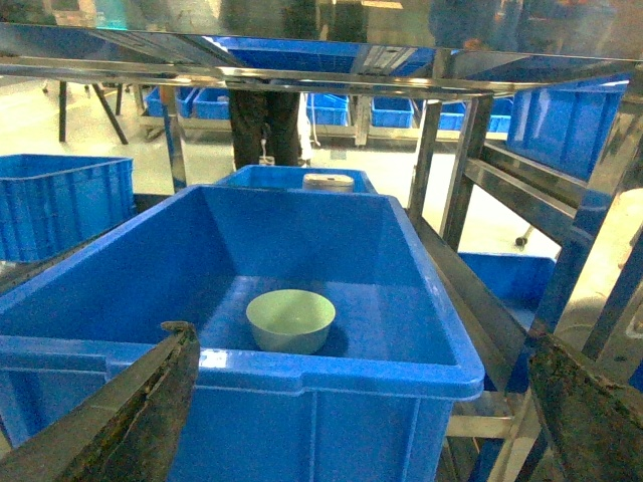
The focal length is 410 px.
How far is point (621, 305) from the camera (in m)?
0.432
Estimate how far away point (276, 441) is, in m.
0.287
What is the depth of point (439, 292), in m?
0.368
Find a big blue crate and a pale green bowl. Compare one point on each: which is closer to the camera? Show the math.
Big blue crate: pixel (356, 412), depth ≈ 27.5 cm
Pale green bowl: pixel (291, 320), depth ≈ 59.5 cm
Comparison: 27.5 < 59.5
Closer to the camera: big blue crate
